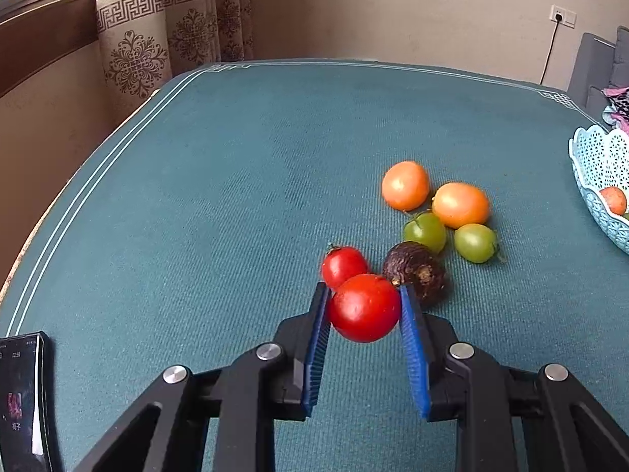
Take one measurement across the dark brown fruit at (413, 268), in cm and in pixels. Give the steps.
True size: about 4.2 cm
Edge pixels: (389, 251), (445, 291)
Apparent size = sqrt((445 - 389)^2 + (291 - 251)^2) = 69 px
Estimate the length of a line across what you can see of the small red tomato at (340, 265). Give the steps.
True size: about 2.8 cm
Edge pixels: (321, 276), (361, 254)
Apparent size = sqrt((361 - 321)^2 + (276 - 254)^2) = 46 px
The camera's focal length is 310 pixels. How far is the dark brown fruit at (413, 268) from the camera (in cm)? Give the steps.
Distance from the camera = focal length * true size / apparent size = 310 * 4.2 / 69 = 18.9 cm
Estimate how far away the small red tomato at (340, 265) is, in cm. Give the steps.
Distance from the camera = focal length * true size / apparent size = 310 * 2.8 / 46 = 18.9 cm
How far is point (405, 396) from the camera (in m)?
0.15
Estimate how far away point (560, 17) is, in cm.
116.8
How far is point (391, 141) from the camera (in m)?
0.33
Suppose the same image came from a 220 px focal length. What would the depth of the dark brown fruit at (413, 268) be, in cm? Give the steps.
Distance from the camera = focal length * true size / apparent size = 220 * 4.2 / 69 = 13.4 cm
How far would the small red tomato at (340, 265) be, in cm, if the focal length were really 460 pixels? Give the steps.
Distance from the camera = focal length * true size / apparent size = 460 * 2.8 / 46 = 28.0 cm
